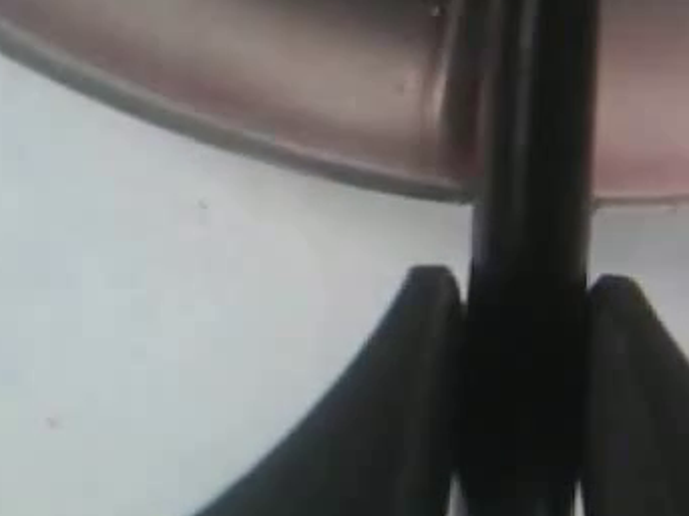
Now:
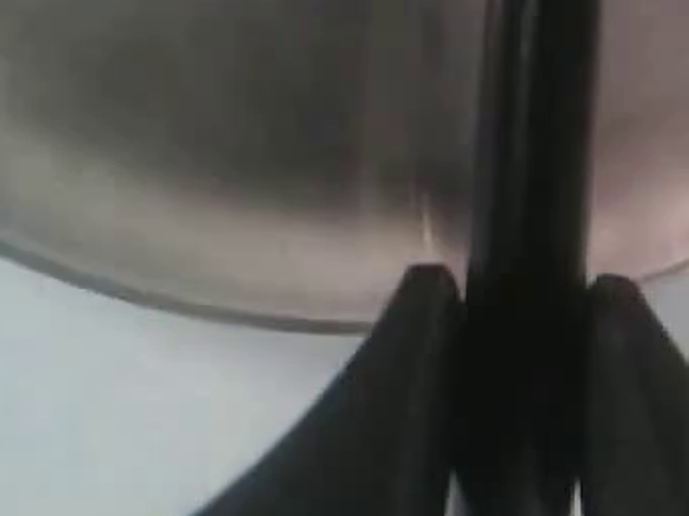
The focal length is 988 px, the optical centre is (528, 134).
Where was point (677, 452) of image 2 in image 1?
on the gripper
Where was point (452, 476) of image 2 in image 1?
on the gripper
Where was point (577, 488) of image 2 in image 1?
on the gripper
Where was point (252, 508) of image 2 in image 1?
on the gripper
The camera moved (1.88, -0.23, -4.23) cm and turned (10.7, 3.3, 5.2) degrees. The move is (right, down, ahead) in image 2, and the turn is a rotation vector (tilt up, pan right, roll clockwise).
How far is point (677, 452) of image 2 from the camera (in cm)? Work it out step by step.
Same point in image 1: it moves with the camera, so can't triangulate
Depth ≈ 8.0 cm
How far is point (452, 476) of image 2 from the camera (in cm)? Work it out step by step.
Same point in image 1: it moves with the camera, so can't triangulate
Depth ≈ 7.8 cm
